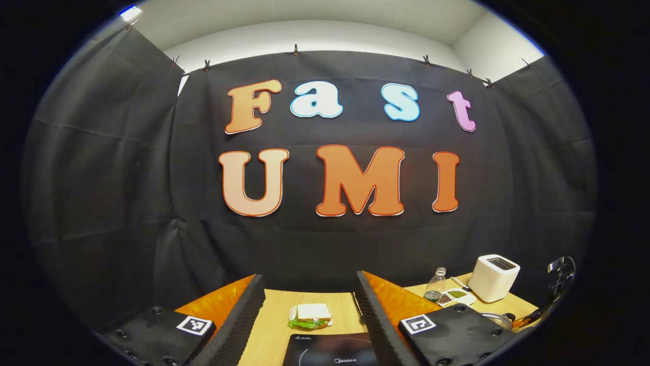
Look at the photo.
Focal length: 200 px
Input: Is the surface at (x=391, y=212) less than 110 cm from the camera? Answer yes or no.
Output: Yes.
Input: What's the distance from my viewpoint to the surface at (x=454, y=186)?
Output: About 75 cm.
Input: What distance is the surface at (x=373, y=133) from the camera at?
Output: About 77 cm.
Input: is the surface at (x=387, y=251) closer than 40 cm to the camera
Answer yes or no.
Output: No.
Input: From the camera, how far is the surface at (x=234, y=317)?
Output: About 7 cm.
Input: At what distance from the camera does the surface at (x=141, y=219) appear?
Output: About 45 cm.
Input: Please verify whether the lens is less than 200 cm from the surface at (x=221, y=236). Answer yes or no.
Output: Yes.
